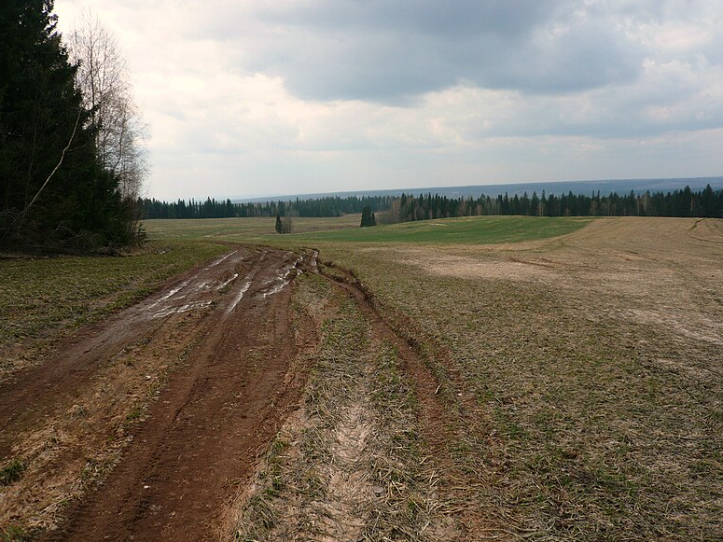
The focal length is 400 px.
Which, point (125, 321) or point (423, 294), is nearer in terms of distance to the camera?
point (125, 321)

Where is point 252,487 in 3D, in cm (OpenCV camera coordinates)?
(-126, 250, 467)

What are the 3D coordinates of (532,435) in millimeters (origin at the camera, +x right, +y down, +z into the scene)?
(2555, 2456, 6034)

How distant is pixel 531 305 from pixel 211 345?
10933mm

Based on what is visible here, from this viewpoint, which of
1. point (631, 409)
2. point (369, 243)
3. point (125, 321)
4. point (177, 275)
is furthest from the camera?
point (369, 243)

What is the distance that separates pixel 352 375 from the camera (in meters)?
8.24

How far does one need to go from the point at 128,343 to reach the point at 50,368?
1.67 metres

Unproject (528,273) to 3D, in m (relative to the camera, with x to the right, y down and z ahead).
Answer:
(9.23, 0.16, 22.33)

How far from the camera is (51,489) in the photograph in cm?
446

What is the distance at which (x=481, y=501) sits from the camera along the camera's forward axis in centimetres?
466

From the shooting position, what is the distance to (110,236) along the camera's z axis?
91.0 feet

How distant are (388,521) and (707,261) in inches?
1282

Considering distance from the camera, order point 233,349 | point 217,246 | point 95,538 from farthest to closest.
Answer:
1. point 217,246
2. point 233,349
3. point 95,538

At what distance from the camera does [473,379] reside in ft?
26.5

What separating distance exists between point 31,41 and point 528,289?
29252mm

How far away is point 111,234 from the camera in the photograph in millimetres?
27628

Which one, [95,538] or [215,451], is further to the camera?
[215,451]

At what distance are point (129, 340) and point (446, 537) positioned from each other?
330 inches

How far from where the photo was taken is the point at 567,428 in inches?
245

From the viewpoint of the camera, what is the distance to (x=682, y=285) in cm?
1843

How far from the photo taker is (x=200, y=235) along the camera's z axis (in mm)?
79384

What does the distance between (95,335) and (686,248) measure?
4451 cm

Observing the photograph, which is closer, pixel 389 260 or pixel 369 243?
pixel 389 260
